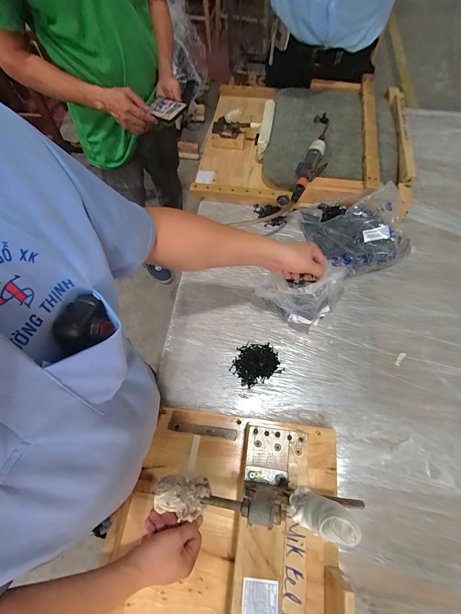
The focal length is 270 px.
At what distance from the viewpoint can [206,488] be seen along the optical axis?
27.4 centimetres

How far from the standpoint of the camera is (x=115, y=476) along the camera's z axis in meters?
0.310

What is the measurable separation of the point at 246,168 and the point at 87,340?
2.821 feet

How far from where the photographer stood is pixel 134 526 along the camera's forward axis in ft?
1.503

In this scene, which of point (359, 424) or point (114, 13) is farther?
point (114, 13)

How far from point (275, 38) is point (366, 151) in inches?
20.66

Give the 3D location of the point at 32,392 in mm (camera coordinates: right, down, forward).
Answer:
(-149, 66, 201)

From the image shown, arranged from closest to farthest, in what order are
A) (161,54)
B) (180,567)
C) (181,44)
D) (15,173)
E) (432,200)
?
1. (15,173)
2. (180,567)
3. (432,200)
4. (161,54)
5. (181,44)

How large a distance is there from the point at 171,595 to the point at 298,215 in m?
0.857

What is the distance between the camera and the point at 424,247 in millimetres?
738

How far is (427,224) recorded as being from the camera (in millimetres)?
783

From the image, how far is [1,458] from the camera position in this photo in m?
0.182

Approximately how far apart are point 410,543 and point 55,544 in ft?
1.845

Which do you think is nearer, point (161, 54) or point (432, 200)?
point (432, 200)

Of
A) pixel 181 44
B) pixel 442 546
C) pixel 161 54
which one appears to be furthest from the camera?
pixel 181 44

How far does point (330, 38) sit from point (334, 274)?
0.822 meters

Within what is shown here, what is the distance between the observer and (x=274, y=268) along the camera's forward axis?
519 mm

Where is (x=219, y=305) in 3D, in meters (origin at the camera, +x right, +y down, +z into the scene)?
(-0.029, 0.001, 0.676)

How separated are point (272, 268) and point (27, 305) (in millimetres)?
398

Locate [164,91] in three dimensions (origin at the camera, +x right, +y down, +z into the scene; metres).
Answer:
(-0.206, -0.666, 0.881)

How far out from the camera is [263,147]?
2.731 ft

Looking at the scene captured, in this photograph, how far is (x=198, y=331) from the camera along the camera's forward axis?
644mm

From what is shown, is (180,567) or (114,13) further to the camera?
(114,13)
